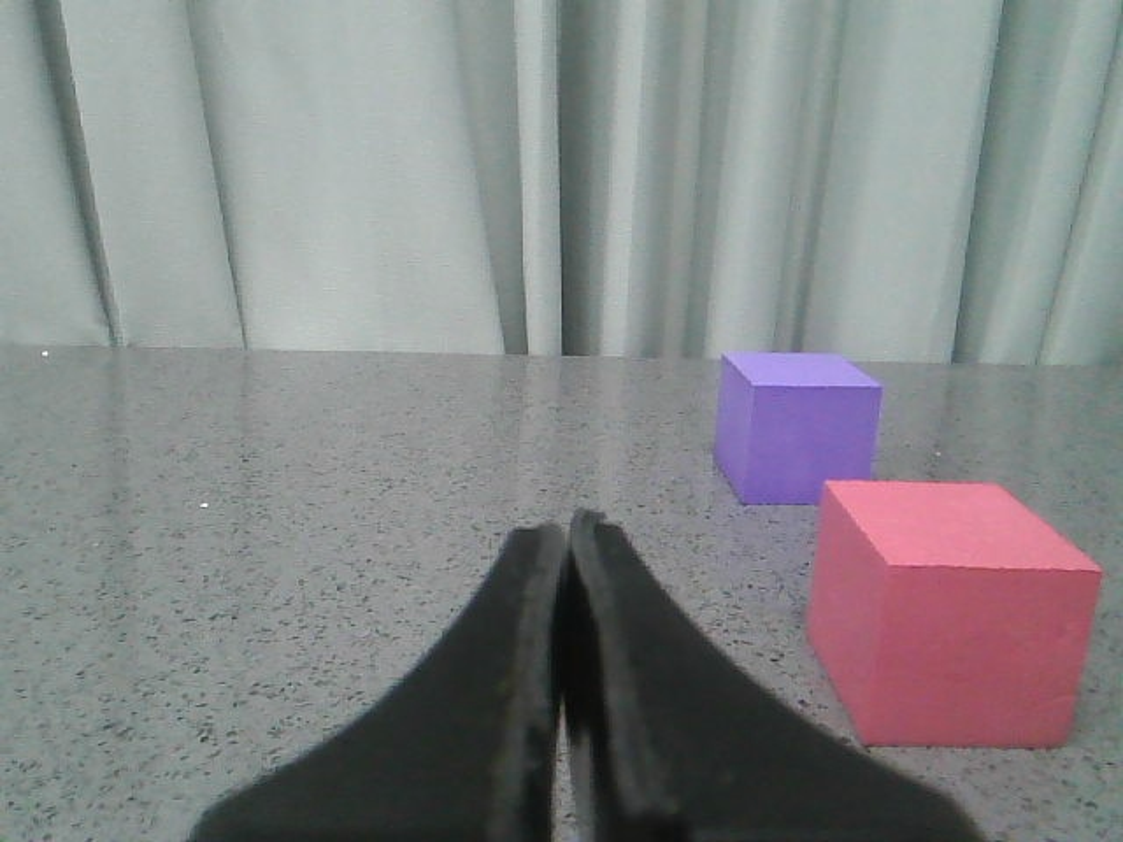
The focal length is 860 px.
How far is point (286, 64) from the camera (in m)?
0.604
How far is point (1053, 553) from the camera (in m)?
0.244
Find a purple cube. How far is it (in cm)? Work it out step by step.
Position in the image: (797, 413)
Edges: (717, 426), (876, 430)
Size in pixels = sqrt((876 - 717)**2 + (430 - 426)**2) = 159 px
Actual size ~ 7.9 cm
Distance from the camera = focal length * actual size / size in pixels = 860 * 7.9 / 159 = 42.7 cm
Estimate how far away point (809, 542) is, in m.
0.374
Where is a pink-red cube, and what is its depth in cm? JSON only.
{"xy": [950, 614], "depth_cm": 24.0}
